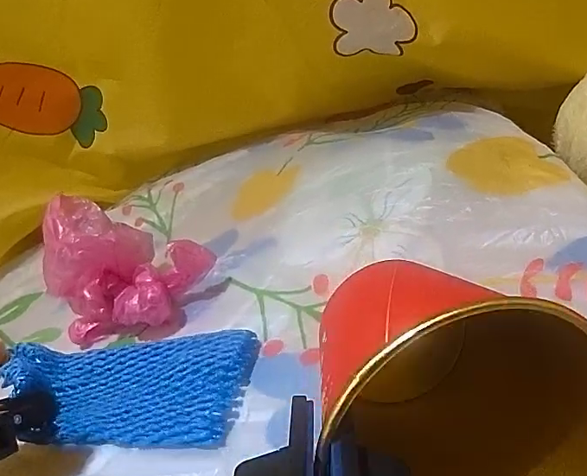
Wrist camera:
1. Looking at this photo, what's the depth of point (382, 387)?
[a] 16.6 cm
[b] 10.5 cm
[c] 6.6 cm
[a] 16.6 cm
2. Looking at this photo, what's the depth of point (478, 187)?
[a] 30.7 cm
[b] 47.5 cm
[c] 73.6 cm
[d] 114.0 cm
[a] 30.7 cm
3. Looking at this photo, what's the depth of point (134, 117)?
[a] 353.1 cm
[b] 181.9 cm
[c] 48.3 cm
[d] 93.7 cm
[c] 48.3 cm
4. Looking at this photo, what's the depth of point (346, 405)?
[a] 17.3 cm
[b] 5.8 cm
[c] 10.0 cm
[c] 10.0 cm
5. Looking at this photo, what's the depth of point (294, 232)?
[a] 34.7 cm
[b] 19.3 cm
[a] 34.7 cm
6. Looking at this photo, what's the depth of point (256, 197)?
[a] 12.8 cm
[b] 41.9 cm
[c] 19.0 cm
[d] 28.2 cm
[b] 41.9 cm
